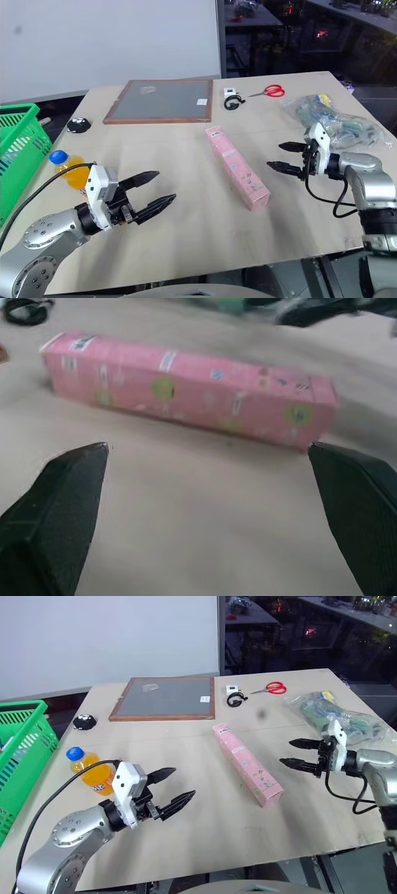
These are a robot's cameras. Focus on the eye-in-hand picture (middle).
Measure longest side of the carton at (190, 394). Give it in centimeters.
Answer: It measures roughly 26.6 cm.
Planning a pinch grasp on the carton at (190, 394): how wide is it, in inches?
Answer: Probably around 2.6 in.
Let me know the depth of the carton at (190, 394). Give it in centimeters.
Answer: I'd estimate 25.5 cm.
